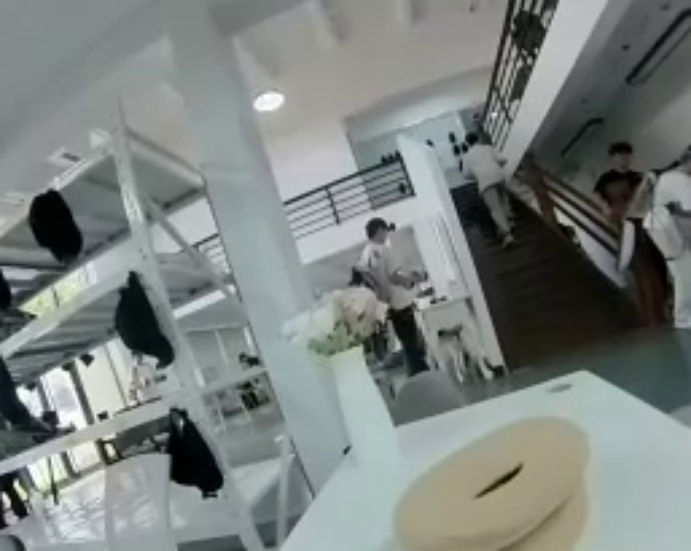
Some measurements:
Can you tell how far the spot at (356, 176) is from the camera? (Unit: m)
6.85
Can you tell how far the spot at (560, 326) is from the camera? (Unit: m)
3.50
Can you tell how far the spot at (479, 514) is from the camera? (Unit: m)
0.30
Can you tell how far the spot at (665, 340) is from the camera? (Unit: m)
2.41
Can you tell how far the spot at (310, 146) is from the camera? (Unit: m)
6.93
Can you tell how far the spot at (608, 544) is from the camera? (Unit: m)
0.27
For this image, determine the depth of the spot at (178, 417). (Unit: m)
1.09
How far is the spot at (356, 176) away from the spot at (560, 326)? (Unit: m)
4.37
